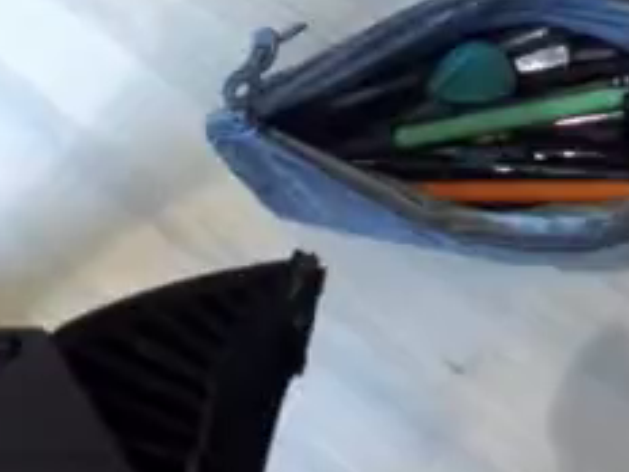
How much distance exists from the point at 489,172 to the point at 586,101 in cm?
5.6

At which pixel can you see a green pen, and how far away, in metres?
(521, 109), 0.452 metres

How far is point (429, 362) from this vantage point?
49.1 centimetres

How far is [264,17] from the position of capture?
0.544 meters

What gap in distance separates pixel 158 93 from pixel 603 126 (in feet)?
0.808

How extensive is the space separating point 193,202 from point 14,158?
112mm

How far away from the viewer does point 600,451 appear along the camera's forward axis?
45.5 centimetres

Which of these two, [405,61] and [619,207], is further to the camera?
[405,61]

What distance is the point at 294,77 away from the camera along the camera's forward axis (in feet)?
1.434

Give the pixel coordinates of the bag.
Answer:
(470,131)

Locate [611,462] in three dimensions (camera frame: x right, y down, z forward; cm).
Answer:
(13.8, 10.7, 45.3)

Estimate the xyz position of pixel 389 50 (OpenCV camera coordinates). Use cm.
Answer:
(3.2, -8.1, 43.1)

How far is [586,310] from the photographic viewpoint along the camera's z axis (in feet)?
1.520

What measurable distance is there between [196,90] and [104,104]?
0.055 m

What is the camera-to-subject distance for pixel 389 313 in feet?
1.646

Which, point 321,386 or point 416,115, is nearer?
point 416,115

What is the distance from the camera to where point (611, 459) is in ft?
1.485

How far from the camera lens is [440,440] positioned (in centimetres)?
48.6

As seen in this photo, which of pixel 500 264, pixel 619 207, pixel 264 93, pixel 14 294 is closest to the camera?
pixel 619 207
